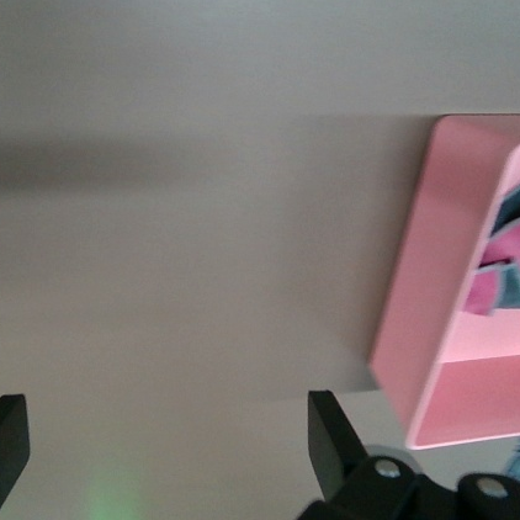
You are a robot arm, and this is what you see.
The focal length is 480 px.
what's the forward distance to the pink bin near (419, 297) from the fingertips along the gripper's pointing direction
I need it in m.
I'd say 0.28 metres.
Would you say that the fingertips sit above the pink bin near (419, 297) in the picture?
No.
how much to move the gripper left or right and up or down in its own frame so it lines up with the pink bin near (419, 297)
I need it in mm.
You'd move 218 millimetres to the right and 40 millimetres down.
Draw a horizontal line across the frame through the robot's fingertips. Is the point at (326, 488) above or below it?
In the frame, the point at (326, 488) is below the robot's fingertips.
